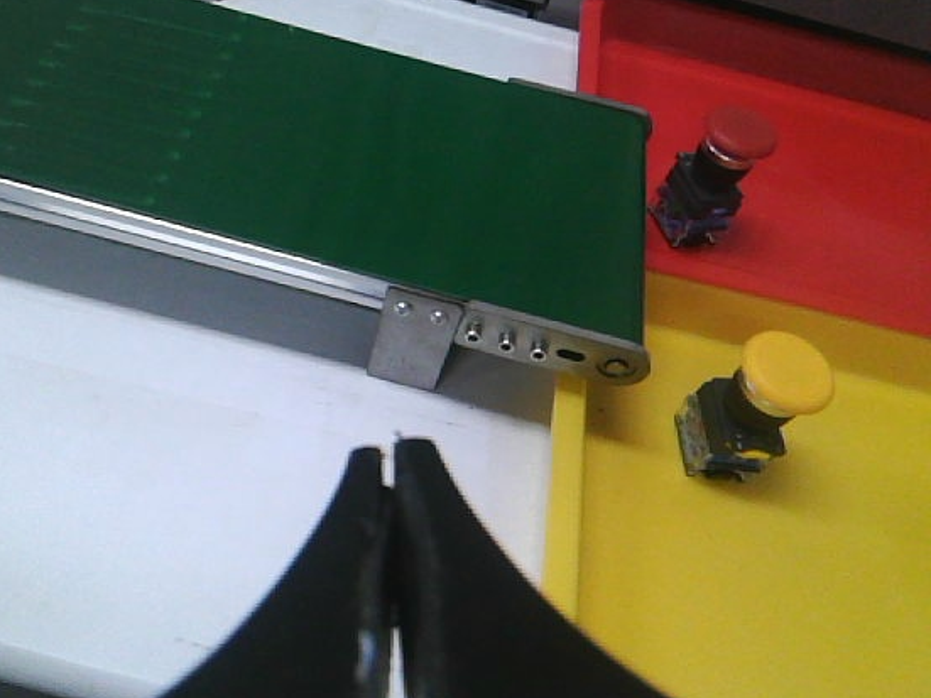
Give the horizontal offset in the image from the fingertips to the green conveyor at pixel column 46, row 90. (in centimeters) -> Left by 15.6 centimeters
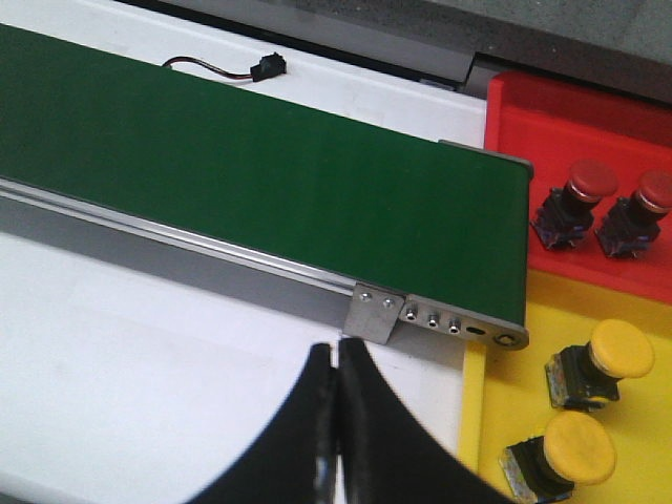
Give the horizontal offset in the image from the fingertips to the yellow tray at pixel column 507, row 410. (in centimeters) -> Right by 12.0 centimeters
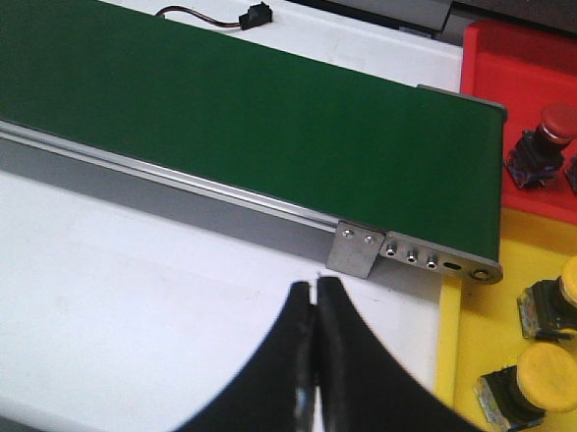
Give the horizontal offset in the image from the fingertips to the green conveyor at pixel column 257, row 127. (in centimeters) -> Left by 4.3 centimeters
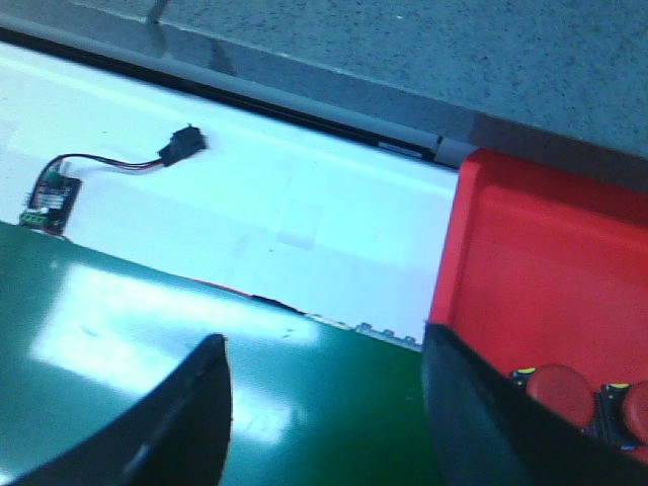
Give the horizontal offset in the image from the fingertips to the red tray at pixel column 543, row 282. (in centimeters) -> Right by 17.0 centimeters
